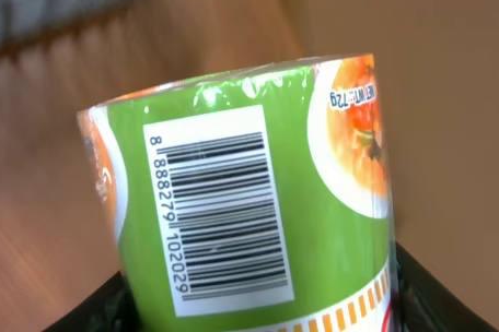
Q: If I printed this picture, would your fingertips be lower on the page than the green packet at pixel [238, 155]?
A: yes
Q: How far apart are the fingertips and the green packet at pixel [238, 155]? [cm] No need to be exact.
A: ~5cm
